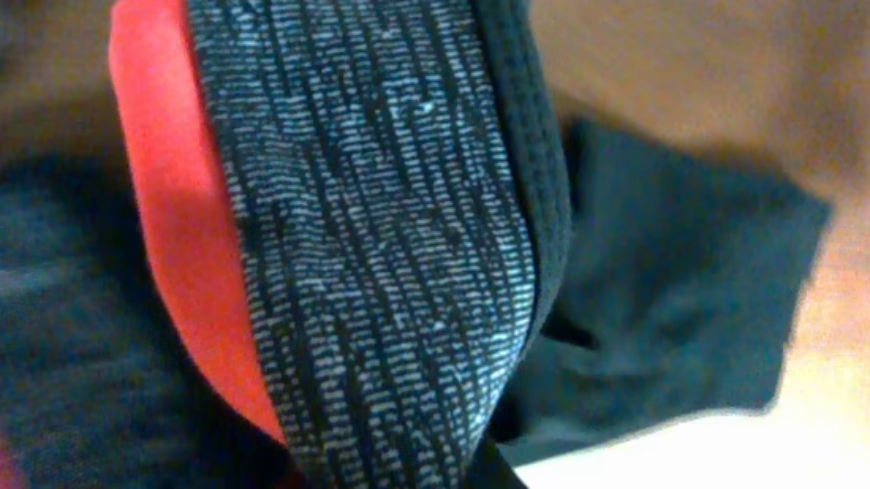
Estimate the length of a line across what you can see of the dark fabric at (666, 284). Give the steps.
Physical size ≈ 17.5 cm
Edge pixels: (622, 433), (703, 164)
Size in pixels = √((703 − 622)² + (433 − 164)²) = 281 px
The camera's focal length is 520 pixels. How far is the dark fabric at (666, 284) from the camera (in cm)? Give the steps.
Depth = focal length × physical size ÷ size in pixels = 520 × 17.5 ÷ 281 = 32.4 cm
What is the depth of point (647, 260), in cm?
30.4
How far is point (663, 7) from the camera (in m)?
0.276
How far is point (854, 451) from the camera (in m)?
0.463
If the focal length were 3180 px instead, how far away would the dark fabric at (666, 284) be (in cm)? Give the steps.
Depth = focal length × physical size ÷ size in pixels = 3180 × 17.5 ÷ 281 = 198.0 cm
